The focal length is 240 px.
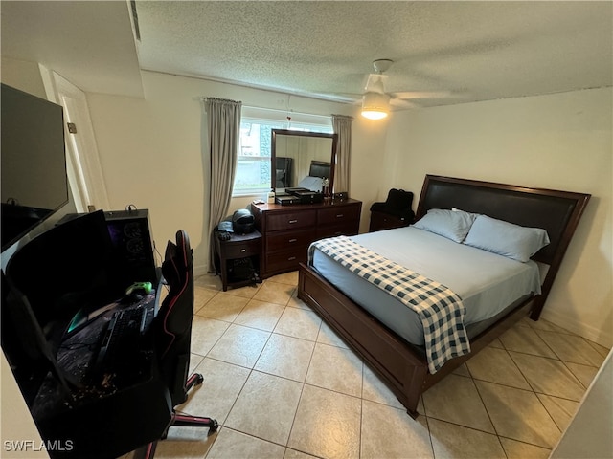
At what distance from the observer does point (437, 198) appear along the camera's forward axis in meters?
3.19

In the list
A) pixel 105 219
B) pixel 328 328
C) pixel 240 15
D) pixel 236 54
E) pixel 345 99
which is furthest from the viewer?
pixel 345 99

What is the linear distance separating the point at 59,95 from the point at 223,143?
130 centimetres

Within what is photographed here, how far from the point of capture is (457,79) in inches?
81.7

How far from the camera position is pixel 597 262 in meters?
2.16

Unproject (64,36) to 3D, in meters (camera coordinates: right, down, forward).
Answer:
(-1.03, -0.82, 1.04)

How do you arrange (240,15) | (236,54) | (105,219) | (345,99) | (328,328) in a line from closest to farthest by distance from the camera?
(240,15)
(105,219)
(236,54)
(328,328)
(345,99)

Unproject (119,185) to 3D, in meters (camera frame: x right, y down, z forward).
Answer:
(-1.86, -0.43, 2.41)

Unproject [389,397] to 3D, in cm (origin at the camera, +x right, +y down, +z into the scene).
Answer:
(56, 114, 164)

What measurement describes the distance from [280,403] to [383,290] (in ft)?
3.30

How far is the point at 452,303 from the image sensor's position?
61.4 inches

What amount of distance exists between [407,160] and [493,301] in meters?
2.42

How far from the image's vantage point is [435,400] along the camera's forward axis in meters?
1.64

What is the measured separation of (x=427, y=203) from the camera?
3.30 m

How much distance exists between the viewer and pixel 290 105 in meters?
3.05

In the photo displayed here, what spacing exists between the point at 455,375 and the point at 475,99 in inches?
112

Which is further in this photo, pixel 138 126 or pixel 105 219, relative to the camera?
pixel 138 126

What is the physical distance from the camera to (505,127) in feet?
8.56

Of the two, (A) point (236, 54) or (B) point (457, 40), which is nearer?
(B) point (457, 40)

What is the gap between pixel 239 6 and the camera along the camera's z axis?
3.79ft

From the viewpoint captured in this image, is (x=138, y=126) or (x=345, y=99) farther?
(x=345, y=99)

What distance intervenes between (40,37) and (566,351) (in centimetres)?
401

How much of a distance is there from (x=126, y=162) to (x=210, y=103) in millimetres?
1010
